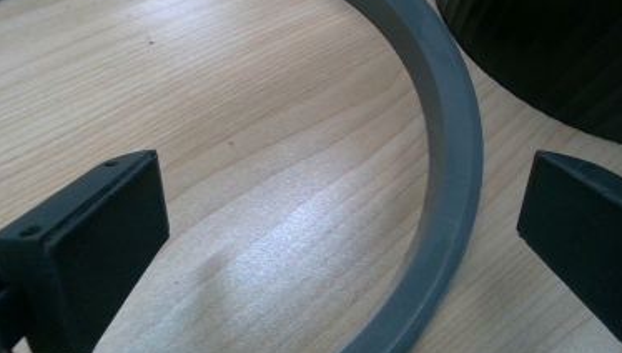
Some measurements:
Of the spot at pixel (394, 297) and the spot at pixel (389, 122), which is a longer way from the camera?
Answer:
the spot at pixel (389, 122)
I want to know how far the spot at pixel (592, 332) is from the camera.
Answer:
12.1cm
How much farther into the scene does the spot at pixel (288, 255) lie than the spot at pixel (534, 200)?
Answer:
4.5cm
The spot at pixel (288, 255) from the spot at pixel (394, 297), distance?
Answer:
4.0cm
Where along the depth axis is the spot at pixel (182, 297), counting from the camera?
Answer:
12.2cm
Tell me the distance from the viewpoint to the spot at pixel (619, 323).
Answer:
6.6cm
